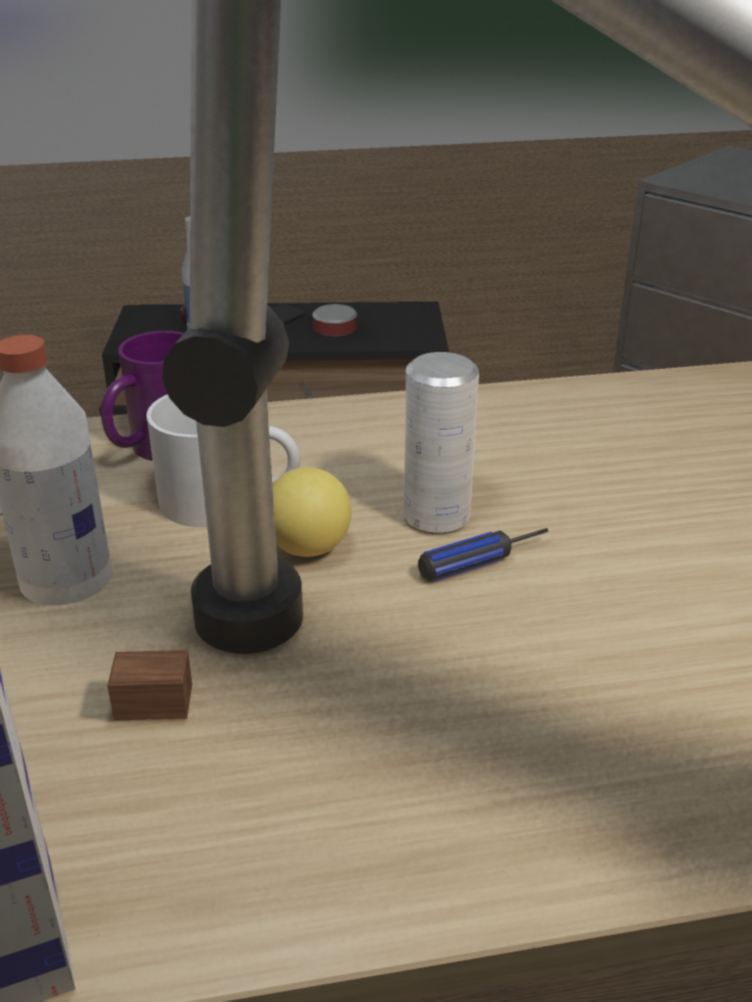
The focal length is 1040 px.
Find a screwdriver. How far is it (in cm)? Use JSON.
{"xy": [468, 554], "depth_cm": 76.1}
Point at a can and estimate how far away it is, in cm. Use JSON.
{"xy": [440, 441], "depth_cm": 76.4}
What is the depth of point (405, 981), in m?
0.511
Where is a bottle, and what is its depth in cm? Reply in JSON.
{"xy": [48, 481], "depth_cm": 68.6}
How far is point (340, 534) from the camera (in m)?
0.766
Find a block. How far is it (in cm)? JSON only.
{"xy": [150, 685], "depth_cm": 62.7}
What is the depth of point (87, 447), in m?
0.705
